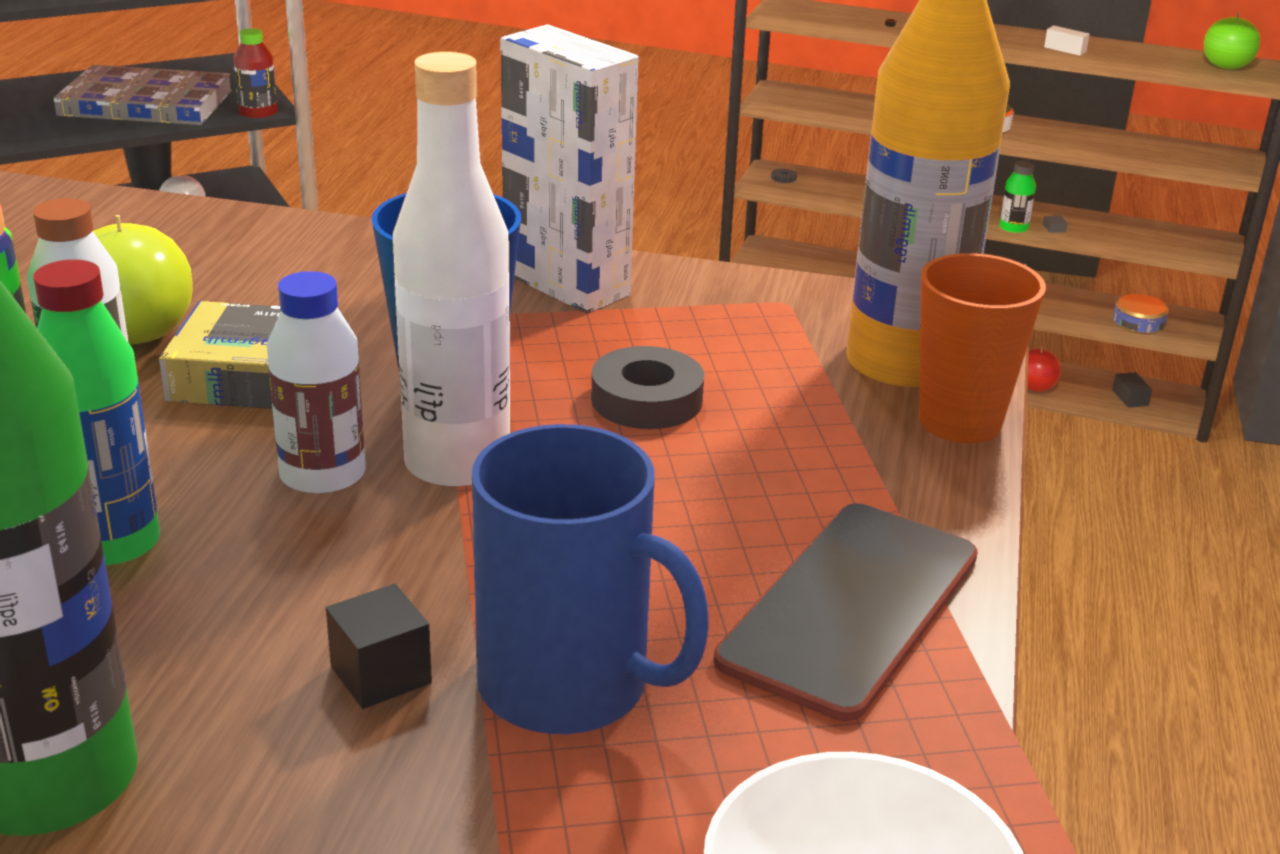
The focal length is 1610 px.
- Work out which of the mug located at <571, 579> and the cup located at <973, 342> is closer to the camera.
- the mug
- how far away is the cube located at <379, 645> from the bottle located at <450, 285>
No need to be exact. Spell it out.
- twenty centimetres
- What's the range from the camera to the spot at pixel <407, 331>? No need to be exact. Spell it out.
- eighty-five centimetres
- Camera distance of the cube located at <379, 645>? No need to be exact. Spell it out.
- seventy-two centimetres
- Say the depth of the bottle located at <450, 285>. No need to be exact. Spell it out.
- eighty-three centimetres
